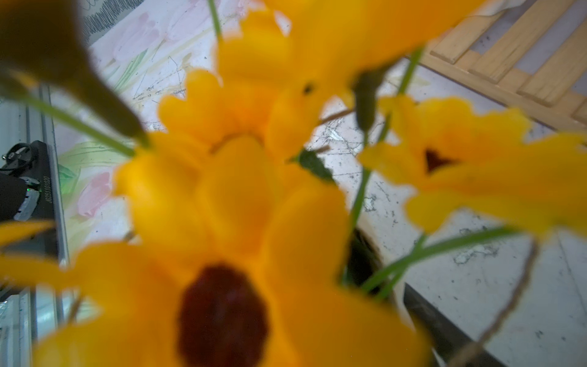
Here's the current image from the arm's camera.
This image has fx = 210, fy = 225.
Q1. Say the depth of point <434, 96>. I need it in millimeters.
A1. 171

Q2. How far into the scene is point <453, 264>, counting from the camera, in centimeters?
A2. 13.0

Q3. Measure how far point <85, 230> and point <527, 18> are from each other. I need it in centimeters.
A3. 44.0

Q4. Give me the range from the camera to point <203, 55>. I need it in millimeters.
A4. 278

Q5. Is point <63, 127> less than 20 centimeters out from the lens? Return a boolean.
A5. False

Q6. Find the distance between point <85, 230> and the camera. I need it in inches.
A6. 8.9

